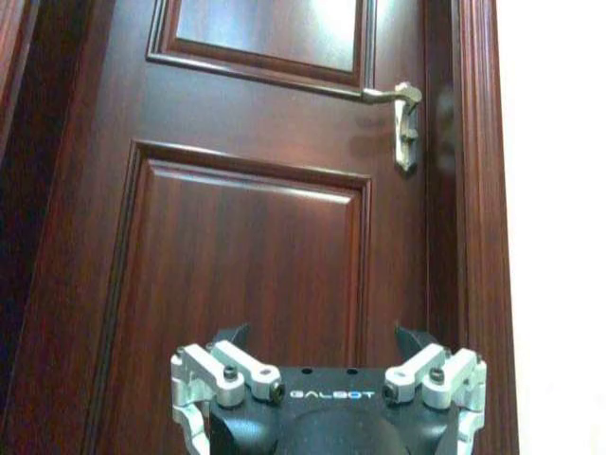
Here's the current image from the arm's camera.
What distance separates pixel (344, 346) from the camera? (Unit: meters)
The camera is 0.554 meters from pixel (344, 346).

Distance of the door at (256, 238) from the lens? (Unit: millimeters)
That's 566 millimeters.

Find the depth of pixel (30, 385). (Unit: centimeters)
Approximately 48.2 centimeters.

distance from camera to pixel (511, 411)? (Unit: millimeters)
Close to 440 millimeters.

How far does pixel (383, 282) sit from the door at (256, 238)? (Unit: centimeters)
Roughly 24.3 centimeters.

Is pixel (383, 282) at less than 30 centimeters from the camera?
no

